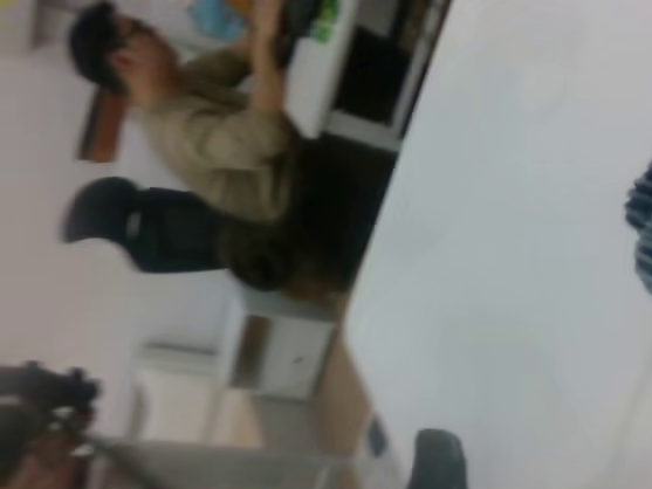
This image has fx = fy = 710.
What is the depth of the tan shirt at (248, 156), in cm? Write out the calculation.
Actual span ~ 34.9 cm
Opposite edges: (185, 93), (290, 198)
Span in pixels = sqrt((290 - 185)**2 + (198 - 93)**2) = 148 px
Distance from the camera = focal length * actual span / span in pixels = 710 * 34.9 / 148 = 167.4 cm
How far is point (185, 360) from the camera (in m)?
2.91
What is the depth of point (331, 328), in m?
2.70
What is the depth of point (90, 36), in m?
1.62
